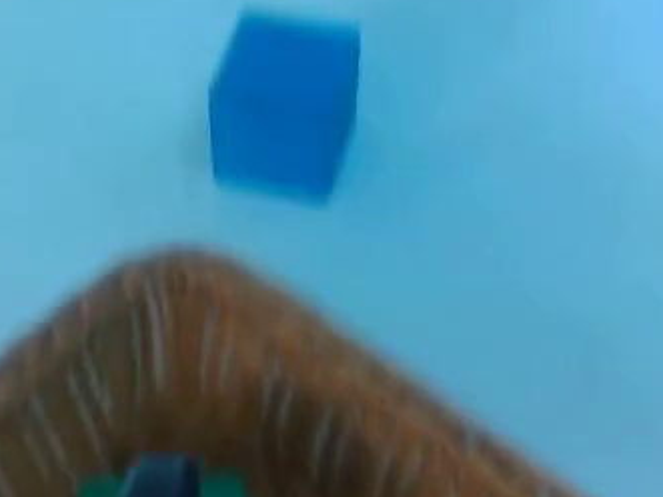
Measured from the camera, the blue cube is 47.6 centimetres away.
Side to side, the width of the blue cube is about 5.8 centimetres.
